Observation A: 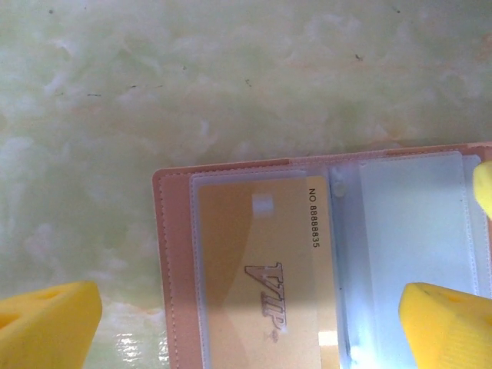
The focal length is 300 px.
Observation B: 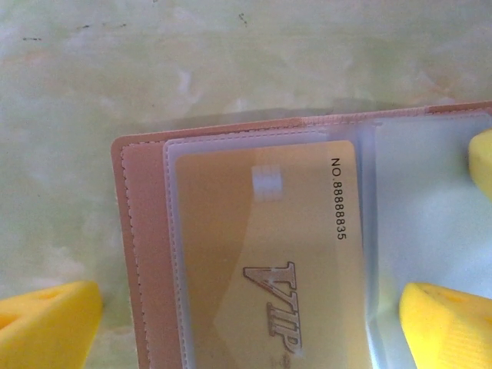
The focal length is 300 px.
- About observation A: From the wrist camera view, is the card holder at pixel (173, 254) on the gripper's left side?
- yes
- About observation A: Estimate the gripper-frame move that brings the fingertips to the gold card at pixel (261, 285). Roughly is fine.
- 1 centimetre right; 3 centimetres down; 2 centimetres forward
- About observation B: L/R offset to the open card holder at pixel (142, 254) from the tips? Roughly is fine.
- 3 centimetres left
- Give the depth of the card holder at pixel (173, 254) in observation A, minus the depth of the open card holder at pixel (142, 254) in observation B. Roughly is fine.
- 3 centimetres
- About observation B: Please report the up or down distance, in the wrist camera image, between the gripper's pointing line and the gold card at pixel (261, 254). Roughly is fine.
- 1 centimetre up
